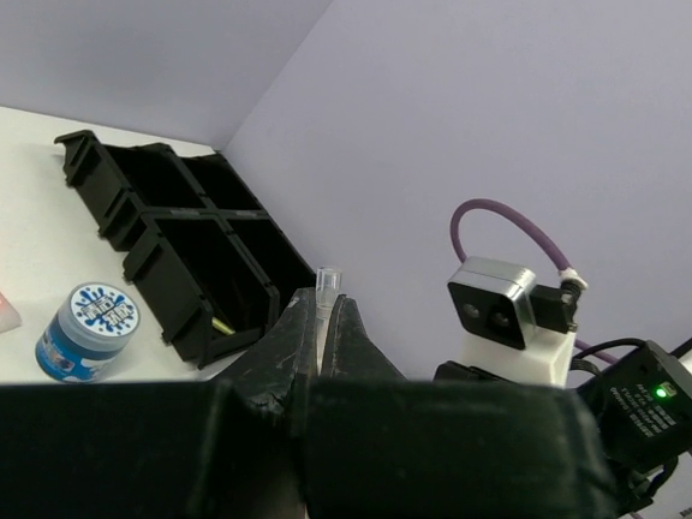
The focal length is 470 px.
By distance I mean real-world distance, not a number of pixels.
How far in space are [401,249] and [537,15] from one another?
0.417 meters

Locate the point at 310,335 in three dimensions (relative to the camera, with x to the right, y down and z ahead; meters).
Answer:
(-0.008, 0.017, 0.108)

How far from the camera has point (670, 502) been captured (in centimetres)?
67.8

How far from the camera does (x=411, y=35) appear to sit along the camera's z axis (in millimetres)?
787

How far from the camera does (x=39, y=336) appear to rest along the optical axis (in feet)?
1.400

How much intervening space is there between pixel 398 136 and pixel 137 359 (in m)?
0.548

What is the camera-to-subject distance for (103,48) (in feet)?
2.100

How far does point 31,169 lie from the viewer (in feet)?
1.855

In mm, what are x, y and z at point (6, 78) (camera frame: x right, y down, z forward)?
(-430, -229, 588)

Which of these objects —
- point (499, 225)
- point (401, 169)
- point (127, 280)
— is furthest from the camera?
point (401, 169)

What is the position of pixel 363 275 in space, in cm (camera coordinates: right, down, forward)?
(3.2, 2.9, 86.0)

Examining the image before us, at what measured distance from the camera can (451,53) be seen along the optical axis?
75.9cm

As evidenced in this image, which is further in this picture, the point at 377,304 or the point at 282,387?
the point at 377,304

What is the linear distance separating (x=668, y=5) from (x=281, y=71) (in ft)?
2.057

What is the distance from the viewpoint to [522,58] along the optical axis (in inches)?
28.01

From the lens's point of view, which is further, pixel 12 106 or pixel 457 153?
pixel 457 153

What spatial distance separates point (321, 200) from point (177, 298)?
430mm

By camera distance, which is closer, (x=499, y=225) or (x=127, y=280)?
(x=127, y=280)

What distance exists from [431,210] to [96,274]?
512 millimetres

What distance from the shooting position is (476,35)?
739 millimetres

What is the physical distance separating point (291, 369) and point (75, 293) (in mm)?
382

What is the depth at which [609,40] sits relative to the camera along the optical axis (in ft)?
2.149

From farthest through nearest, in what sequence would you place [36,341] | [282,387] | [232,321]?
[232,321] > [36,341] > [282,387]
